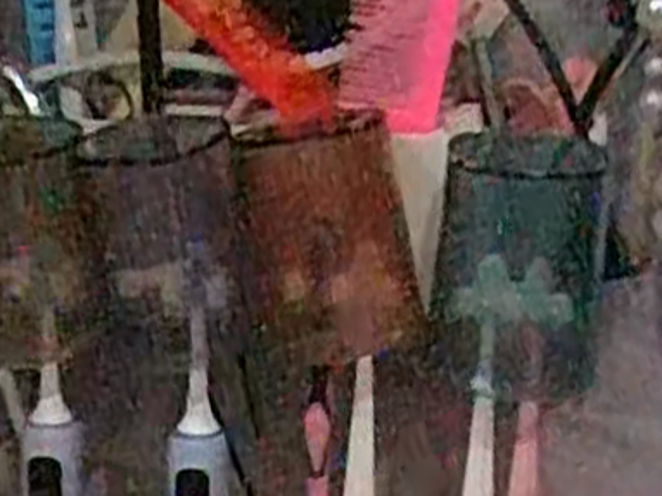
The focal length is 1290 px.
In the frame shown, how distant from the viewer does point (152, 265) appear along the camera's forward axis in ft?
1.813

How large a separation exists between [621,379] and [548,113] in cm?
13.0

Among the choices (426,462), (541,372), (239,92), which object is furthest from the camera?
(426,462)

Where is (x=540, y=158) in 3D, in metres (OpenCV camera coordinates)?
(0.091, -0.039, 0.562)

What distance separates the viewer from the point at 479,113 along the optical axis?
558 millimetres

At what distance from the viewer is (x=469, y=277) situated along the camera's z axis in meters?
0.560

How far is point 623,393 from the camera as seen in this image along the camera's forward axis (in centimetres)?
59.9

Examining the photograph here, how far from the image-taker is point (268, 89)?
557 millimetres

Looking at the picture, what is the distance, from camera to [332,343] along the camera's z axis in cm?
55.0

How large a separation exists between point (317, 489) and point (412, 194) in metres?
0.132

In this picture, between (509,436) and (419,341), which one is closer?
(509,436)

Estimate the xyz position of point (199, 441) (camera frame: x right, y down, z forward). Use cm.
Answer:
(-5.6, 8.3, 55.1)

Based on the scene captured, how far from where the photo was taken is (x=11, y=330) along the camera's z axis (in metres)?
0.552

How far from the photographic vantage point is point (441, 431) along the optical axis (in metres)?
0.613

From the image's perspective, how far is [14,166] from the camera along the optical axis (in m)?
0.516

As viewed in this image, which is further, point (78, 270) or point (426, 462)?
point (426, 462)

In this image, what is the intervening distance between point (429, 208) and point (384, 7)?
0.285ft

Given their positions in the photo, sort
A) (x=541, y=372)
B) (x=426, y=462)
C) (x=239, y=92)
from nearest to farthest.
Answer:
(x=541, y=372) → (x=239, y=92) → (x=426, y=462)

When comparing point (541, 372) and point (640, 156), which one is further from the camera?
point (640, 156)

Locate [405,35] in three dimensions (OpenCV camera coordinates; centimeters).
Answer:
(3.2, -9.1, 55.4)

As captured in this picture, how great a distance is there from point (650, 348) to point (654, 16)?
0.496ft

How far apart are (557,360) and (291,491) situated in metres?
0.150

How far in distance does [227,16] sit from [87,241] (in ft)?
0.385
